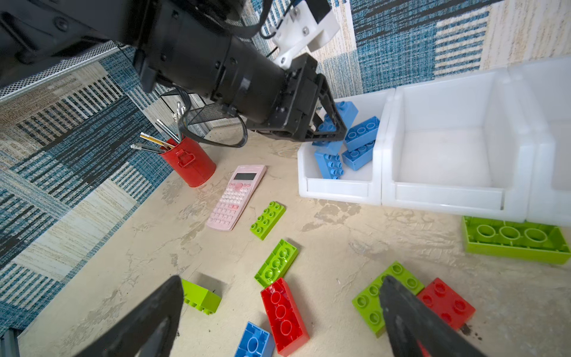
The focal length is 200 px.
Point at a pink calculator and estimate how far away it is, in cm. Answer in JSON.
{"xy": [236, 197], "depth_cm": 41.3}
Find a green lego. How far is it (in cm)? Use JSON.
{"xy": [513, 241], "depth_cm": 18.4}
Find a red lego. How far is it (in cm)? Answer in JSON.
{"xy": [284, 311], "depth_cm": 22.8}
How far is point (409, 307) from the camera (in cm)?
7.4
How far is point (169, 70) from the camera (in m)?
0.14
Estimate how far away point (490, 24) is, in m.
0.34
